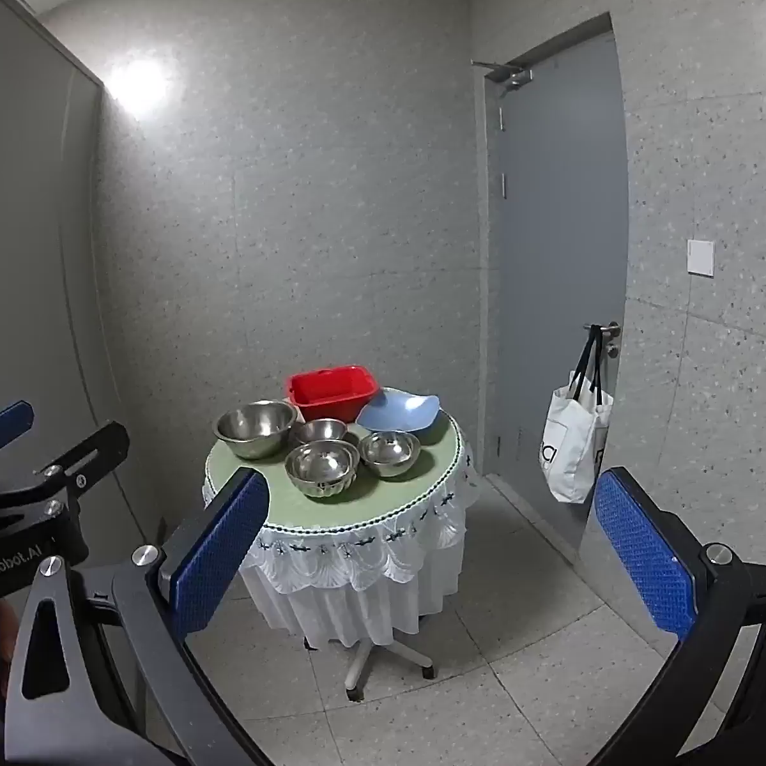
<question>teleop here, will the smaller bowl @ (390, 453) fit between the pads at 20 cm open?</question>
<answer>yes</answer>
<question>Along the viewing direction, how far away is the smaller bowl @ (390, 453), in centimeters?</question>
<answer>75.0 cm</answer>
